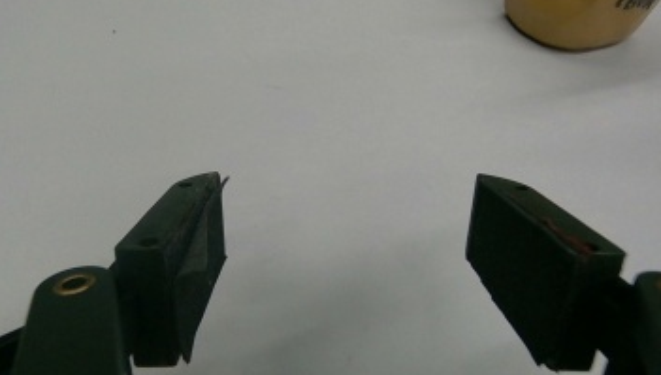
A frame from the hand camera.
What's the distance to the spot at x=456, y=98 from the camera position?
21.3 centimetres

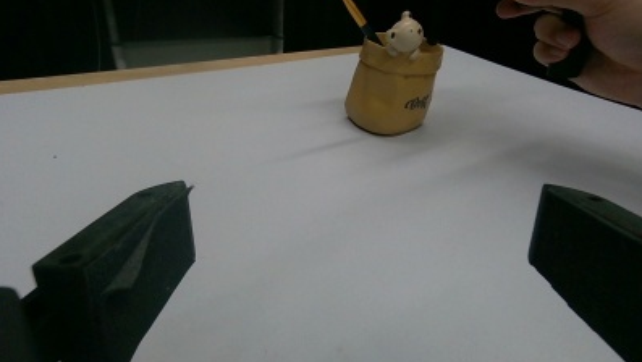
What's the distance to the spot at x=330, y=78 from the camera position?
45.4 centimetres

